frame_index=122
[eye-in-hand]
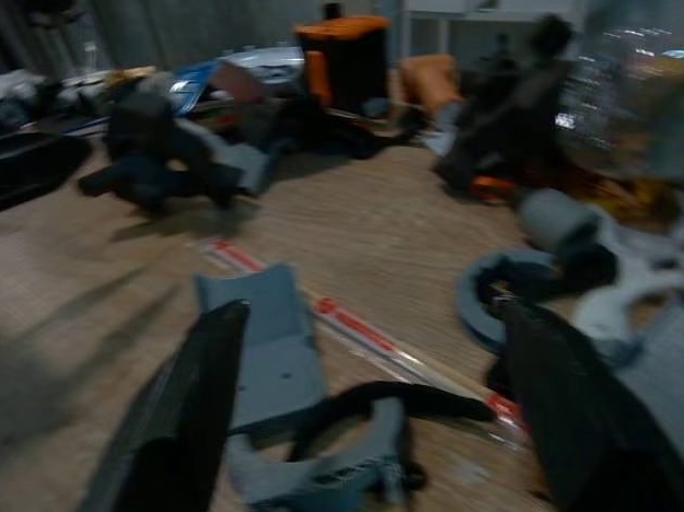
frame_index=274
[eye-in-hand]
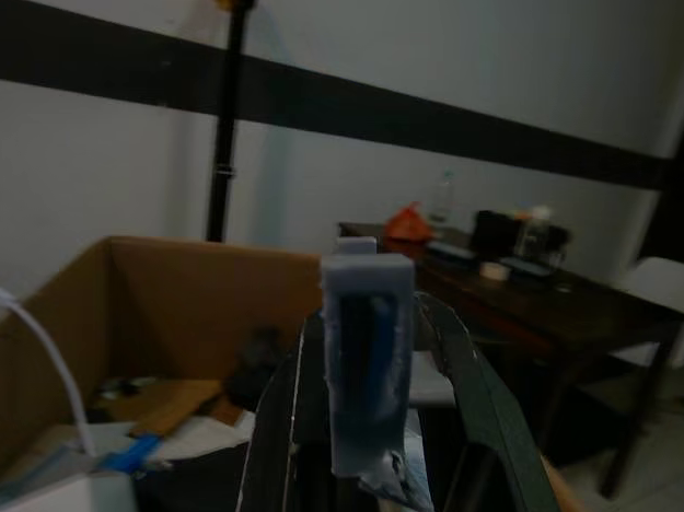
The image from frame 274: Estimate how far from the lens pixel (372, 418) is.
Estimated at 68 millimeters.
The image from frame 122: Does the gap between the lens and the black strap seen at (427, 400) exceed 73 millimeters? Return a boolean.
True
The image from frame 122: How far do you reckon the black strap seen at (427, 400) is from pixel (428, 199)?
I'd say 144 millimeters.
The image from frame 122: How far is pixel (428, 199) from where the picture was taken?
Maybe 265 millimeters.
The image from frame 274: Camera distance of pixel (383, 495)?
About 70 millimeters from the camera.
